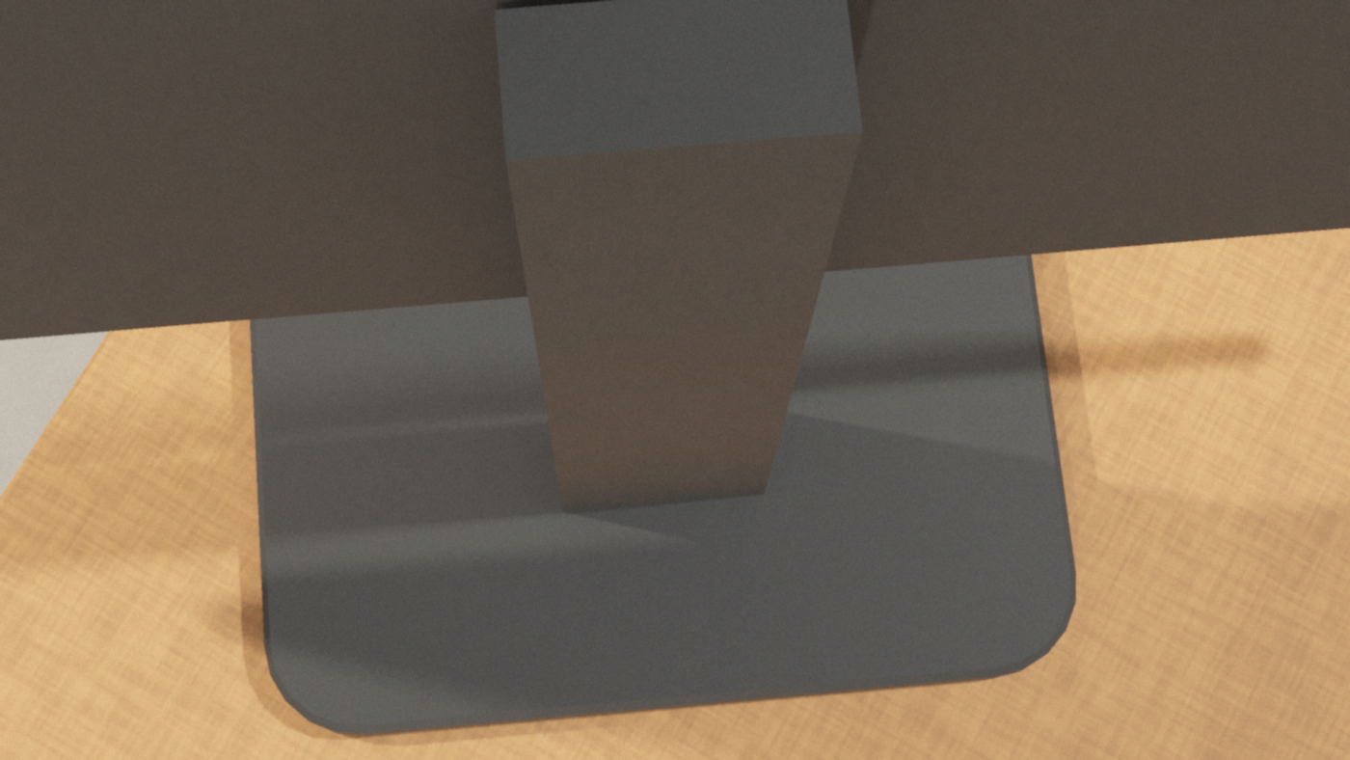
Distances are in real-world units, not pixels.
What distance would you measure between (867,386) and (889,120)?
0.675 ft

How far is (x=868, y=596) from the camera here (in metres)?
0.59

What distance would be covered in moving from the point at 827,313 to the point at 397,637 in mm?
148

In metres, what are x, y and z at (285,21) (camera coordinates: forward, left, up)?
(0.343, 0.061, 0.056)

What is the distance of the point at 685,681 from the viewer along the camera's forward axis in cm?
58.5

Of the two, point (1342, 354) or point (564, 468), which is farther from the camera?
point (1342, 354)

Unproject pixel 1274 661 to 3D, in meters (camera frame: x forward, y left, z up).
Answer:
(0.600, -0.164, -0.077)

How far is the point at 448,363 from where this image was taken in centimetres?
60.7

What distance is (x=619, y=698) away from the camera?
1.916 ft

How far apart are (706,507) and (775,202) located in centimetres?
24.1

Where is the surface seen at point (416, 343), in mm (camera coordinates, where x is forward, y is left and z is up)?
(608, 72, 10)

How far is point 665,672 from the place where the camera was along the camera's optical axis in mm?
586

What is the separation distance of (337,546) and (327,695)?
0.132 feet

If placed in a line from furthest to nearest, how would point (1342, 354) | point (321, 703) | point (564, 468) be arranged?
1. point (1342, 354)
2. point (321, 703)
3. point (564, 468)

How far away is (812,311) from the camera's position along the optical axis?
1.413 ft

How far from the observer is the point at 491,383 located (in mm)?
606

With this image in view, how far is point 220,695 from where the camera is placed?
592 mm

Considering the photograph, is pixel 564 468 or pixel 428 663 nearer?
pixel 564 468

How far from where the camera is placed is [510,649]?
1.925 feet

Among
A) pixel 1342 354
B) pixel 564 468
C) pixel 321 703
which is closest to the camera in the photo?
pixel 564 468

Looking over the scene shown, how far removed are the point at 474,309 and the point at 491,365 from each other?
17 millimetres

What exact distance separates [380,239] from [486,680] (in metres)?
0.18
